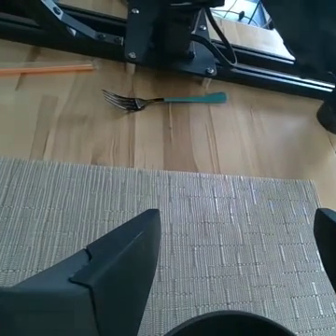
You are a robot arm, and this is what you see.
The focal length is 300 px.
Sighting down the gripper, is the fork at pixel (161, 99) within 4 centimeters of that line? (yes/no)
No

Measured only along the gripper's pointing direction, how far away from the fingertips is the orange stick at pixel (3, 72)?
0.261 meters

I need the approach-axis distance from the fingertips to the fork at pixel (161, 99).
0.306 meters

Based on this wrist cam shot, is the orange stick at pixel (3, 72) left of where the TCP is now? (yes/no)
Yes

